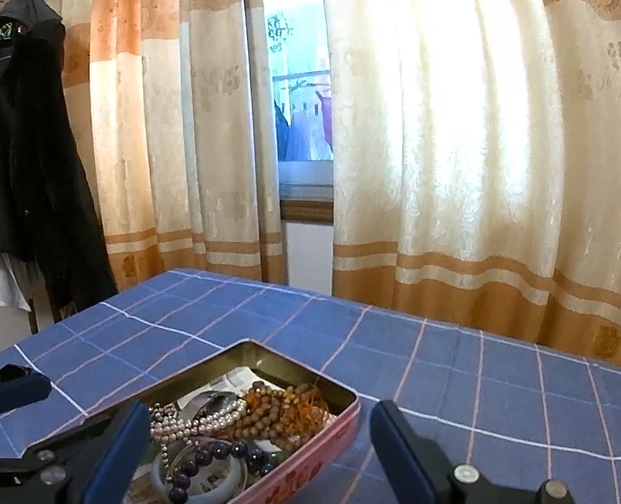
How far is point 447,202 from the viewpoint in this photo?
731 millimetres

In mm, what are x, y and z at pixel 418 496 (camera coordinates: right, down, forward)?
(31, 60, 69)

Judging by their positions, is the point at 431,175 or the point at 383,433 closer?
the point at 383,433

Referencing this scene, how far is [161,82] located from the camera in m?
0.940

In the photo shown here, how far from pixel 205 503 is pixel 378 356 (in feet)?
0.884

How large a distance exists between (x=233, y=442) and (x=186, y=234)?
931 millimetres

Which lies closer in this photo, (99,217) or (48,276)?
(48,276)

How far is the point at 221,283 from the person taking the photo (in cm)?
62.9

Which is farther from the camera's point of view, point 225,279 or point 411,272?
point 411,272

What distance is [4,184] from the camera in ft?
2.326

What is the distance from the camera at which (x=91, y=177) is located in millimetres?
1116

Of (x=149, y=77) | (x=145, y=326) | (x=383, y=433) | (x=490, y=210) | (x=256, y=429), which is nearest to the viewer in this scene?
(x=383, y=433)

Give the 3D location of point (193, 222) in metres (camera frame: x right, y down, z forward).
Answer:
(-0.346, -0.097, 1.000)

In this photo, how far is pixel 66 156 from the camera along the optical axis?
2.853 ft

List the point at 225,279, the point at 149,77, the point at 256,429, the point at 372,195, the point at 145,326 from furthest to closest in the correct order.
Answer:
the point at 149,77, the point at 372,195, the point at 225,279, the point at 145,326, the point at 256,429

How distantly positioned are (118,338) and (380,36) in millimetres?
825

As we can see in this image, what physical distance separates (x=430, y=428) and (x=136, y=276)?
1.114 meters

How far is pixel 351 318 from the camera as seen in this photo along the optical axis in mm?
488

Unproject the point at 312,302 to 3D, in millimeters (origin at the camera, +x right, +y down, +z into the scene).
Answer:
(4, 78, 538)

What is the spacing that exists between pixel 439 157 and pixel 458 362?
0.480 metres

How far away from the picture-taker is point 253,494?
0.176 meters

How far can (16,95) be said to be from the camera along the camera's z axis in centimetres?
69.7

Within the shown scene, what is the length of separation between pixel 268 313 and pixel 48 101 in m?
0.978
